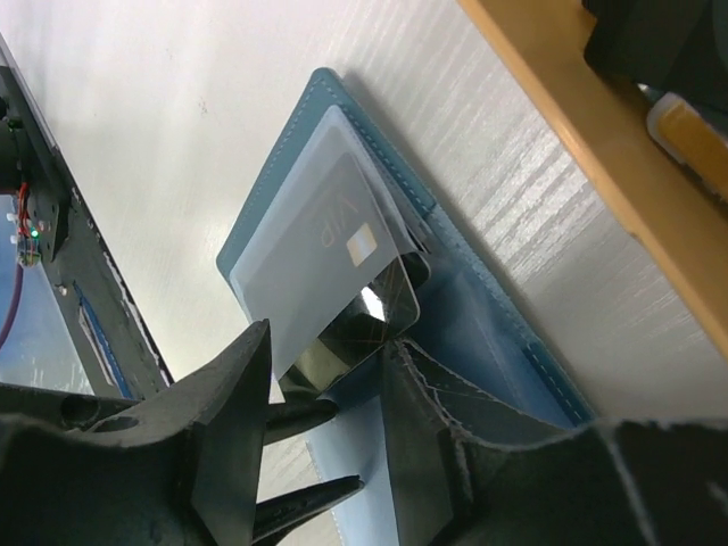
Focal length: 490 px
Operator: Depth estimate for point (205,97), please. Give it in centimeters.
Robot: 21.0 cm from the camera.
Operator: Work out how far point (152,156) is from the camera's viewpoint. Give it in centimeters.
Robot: 25.3 cm, roughly.
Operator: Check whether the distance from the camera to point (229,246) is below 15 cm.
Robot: no
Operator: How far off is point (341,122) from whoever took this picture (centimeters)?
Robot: Estimated at 14.4 cm.
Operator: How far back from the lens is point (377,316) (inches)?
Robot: 5.6 in, roughly.
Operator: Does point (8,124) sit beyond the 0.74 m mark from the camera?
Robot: no
